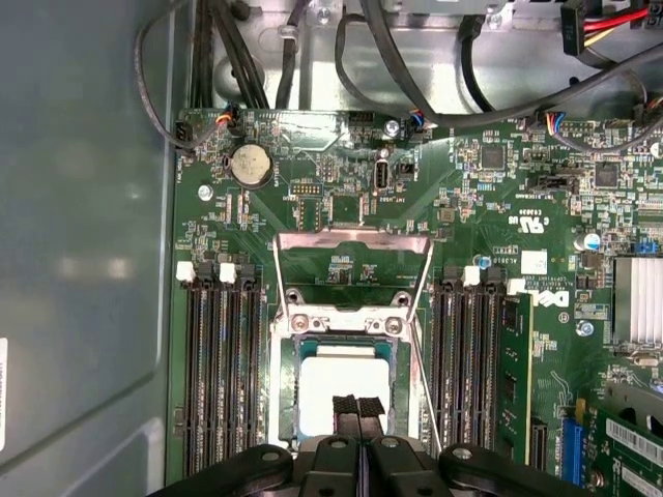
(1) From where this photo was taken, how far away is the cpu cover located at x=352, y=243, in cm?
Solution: about 21 cm
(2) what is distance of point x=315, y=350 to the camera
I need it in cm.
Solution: about 20 cm
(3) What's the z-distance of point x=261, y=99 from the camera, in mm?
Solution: about 222 mm
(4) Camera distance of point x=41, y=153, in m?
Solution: about 0.12 m
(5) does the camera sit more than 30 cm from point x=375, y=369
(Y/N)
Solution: N
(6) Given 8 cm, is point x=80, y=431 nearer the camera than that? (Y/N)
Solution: N
